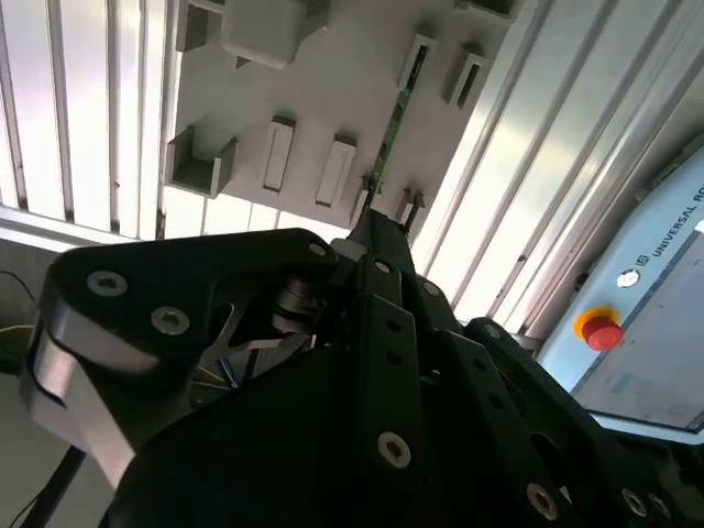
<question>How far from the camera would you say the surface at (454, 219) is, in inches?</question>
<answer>14.6 in.</answer>
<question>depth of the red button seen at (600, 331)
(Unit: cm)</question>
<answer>35.4 cm.</answer>
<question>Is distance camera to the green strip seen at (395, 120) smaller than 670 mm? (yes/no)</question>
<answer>Yes.</answer>
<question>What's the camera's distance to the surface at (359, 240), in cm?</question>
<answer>15.7 cm.</answer>
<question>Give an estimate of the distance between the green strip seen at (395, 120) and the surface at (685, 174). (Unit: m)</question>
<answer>0.209 m.</answer>
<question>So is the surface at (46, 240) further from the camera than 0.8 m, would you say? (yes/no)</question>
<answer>No.</answer>
